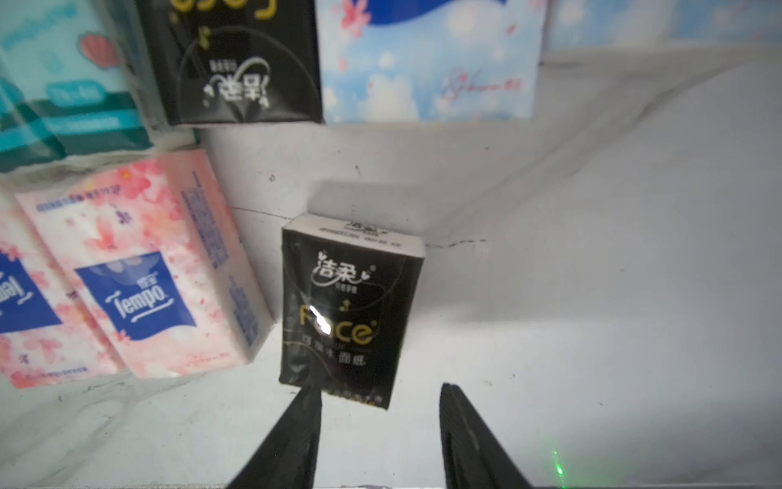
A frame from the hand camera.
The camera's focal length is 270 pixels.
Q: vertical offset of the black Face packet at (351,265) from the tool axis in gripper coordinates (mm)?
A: Up: 44 mm
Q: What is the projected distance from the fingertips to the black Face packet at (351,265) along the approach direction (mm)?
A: 12 mm
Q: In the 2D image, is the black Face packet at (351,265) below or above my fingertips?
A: Above
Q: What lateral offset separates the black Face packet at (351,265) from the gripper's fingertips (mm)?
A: Left: 10 mm
